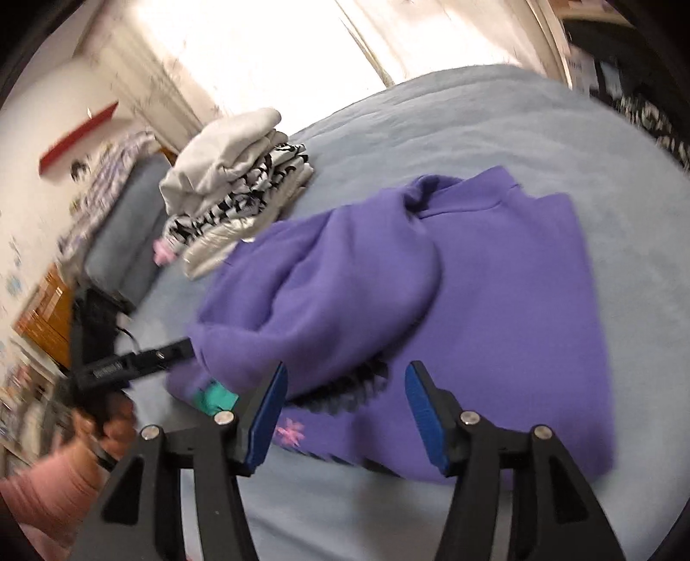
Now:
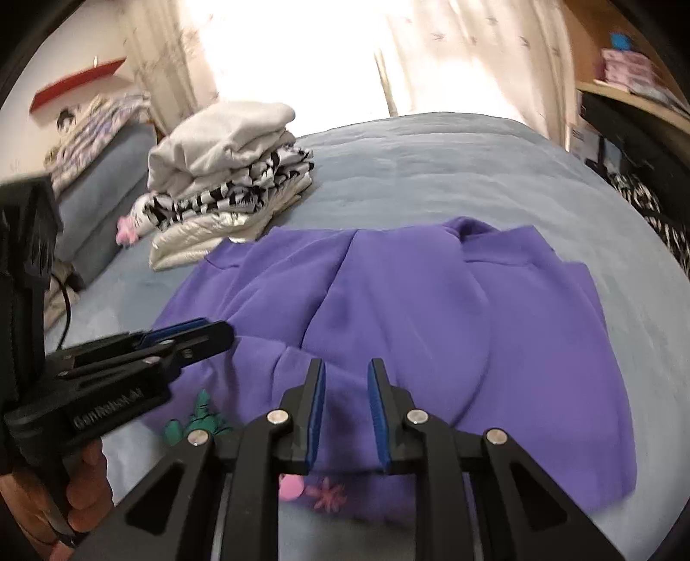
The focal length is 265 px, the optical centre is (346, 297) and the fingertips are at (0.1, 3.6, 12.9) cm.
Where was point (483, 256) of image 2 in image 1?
[447, 208]
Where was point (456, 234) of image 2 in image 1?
[419, 193]
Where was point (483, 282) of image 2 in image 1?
[437, 234]
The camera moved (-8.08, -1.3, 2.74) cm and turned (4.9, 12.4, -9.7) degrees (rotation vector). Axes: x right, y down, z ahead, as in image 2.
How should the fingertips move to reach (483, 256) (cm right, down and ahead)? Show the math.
Match in image 1: (447, 208)
Lens distortion: large, but it mostly cancels out here
Corrected for the turn = (447, 208) rotated by (-4.9, -12.4, 9.7) degrees = (395, 249)
Shift in x = 395 - 483 = -88 px
Pixels from centre = 395 - 346 = 49 px
Depth = (focal length * move right - pixels from centre * move ahead) / shift = (265 * (-8.08) - 49 * 2.74) / (-88) = (-2141.2 - 134.26) / (-88) = -2275.46 / (-88) = 25.9 cm
Right of the camera: about 15.0 cm
Down from the camera: about -4.4 cm
From the fingertips = (right, down, depth) - fingertips = (15.0, -4.4, 25.9) - (0.1, 3.6, 12.9) = (14.9, -8.0, 13.0) cm
Between the fingers? no
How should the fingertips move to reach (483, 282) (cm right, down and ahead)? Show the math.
Match in image 1: (437, 234)
Lens distortion: large, but it mostly cancels out here
Corrected for the turn = (437, 234) rotated by (-4.9, -12.4, 9.7) degrees = (383, 270)
Shift in x = 383 - 483 = -100 px
Pixels from centre = 383 - 346 = 37 px
Depth = (focal length * move right - pixels from centre * move ahead) / shift = (265 * (-8.08) - 37 * 2.74) / (-100) = (-2141.2 - 101.38) / (-100) = -2242.58 / (-100) = 22.4 cm
Right of the camera: about 12.8 cm
Down from the camera: about -1.4 cm
From the fingertips = (right, down, depth) - fingertips = (12.8, -1.4, 22.4) - (0.1, 3.6, 12.9) = (12.7, -5.0, 9.5) cm
Between the fingers? no
